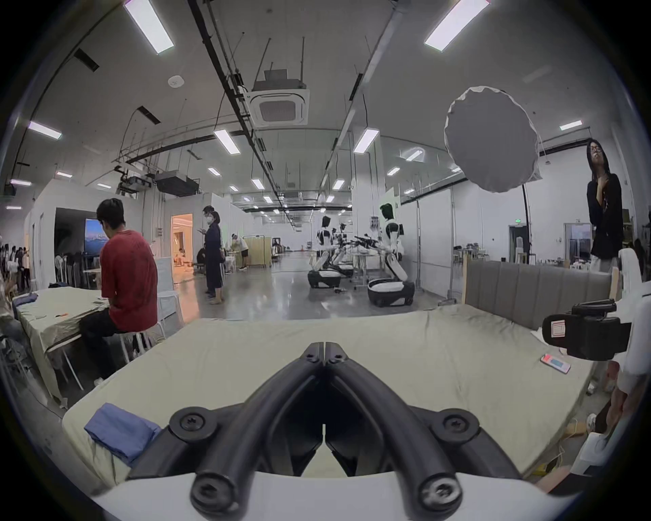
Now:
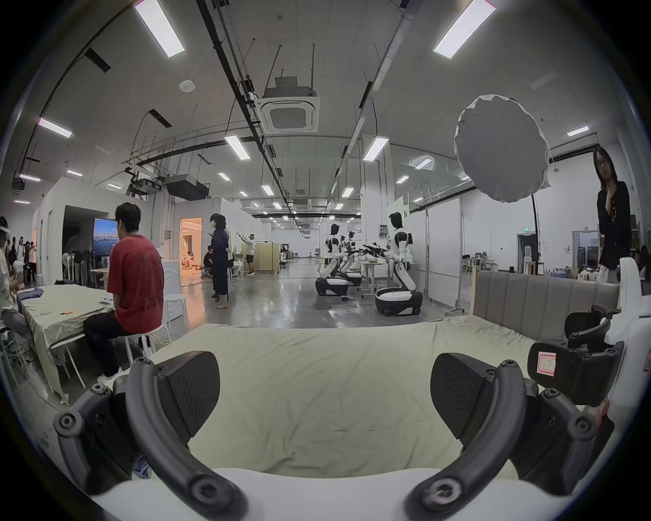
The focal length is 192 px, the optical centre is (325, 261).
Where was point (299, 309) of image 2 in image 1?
[292, 302]
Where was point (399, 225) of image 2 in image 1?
[390, 216]
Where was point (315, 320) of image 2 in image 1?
[308, 313]
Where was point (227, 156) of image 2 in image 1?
[216, 150]
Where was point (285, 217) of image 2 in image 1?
[276, 210]
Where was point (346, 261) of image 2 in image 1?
[338, 253]
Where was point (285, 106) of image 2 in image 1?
[275, 99]
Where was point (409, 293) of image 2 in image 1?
[401, 284]
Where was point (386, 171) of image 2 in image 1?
[376, 163]
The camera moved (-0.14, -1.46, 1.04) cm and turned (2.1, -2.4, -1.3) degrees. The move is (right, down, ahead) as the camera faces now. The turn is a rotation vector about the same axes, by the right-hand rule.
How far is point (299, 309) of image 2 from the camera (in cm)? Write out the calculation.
Same point in image 1: (292, 302)
Lens distortion: small
With the camera's turn undone = (292, 302) rotated by (-2.1, 2.4, 1.3) degrees = (299, 308)
Shift in y = 308 - 309 = -1 px, too small to triangulate
Depth ≈ 322.4 cm
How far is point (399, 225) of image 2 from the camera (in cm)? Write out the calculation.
Same point in image 1: (390, 216)
Lens distortion: small
With the camera's turn undone = (390, 216) rotated by (-2.1, 2.4, 1.3) degrees = (399, 224)
Shift in y = 224 - 225 = -1 px, too small to triangulate
Depth ≈ 278.8 cm
